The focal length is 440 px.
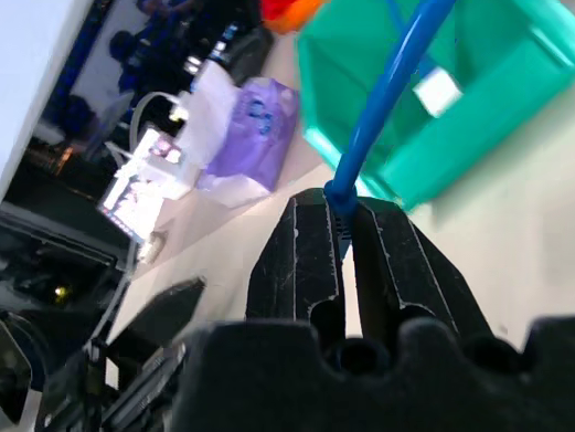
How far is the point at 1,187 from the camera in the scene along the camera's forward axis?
4.277 feet

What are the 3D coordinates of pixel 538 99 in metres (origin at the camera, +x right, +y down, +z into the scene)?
(0.105, -0.048, 0.174)

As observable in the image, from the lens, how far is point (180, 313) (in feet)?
0.835

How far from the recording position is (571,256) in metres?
0.165

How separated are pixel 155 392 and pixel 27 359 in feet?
0.257

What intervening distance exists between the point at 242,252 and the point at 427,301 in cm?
34.9

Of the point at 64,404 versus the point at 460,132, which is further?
the point at 64,404

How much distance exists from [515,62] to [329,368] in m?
0.169

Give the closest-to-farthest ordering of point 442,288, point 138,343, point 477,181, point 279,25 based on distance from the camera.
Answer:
point 442,288, point 477,181, point 138,343, point 279,25

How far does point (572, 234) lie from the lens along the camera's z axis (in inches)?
6.61

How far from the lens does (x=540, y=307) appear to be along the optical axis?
0.546 feet

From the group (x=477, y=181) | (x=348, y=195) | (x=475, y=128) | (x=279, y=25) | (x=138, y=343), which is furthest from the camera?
(x=279, y=25)

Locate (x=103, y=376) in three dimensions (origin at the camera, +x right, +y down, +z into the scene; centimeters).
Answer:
(-10.2, 8.9, 25.1)

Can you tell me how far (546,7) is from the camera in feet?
0.531

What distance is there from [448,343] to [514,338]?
0.132m

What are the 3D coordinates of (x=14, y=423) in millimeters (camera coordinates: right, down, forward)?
(-135, 103, 226)

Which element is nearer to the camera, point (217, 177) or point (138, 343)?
point (138, 343)

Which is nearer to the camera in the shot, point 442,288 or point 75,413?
point 442,288

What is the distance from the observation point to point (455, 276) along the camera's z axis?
0.075 metres

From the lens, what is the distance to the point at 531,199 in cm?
19.0

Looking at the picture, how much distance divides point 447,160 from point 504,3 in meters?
0.076

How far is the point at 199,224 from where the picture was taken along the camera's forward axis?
21.73 inches

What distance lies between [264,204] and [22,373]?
0.234m
